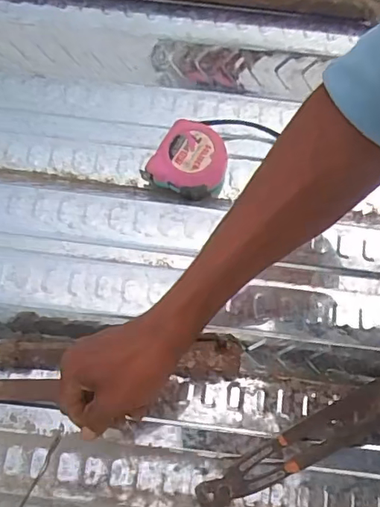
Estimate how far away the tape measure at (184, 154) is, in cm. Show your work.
Edges: (147, 160), (221, 188)
Real size ≈ 8.9 cm
Size in the image = sqrt((221 - 147)^2 + (188 - 160)^2) = 79 px
Focal length ≈ 510 px
Distance = focal length * real size / size in the image = 510 * 8.9 / 79 = 57.5 cm
